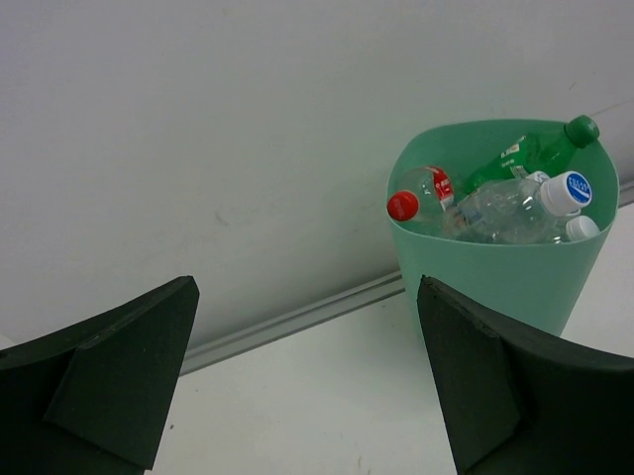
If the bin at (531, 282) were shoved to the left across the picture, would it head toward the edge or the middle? the middle
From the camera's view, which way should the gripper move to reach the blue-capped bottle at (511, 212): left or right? right
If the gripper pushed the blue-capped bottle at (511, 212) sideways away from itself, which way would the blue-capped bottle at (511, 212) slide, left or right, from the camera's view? right
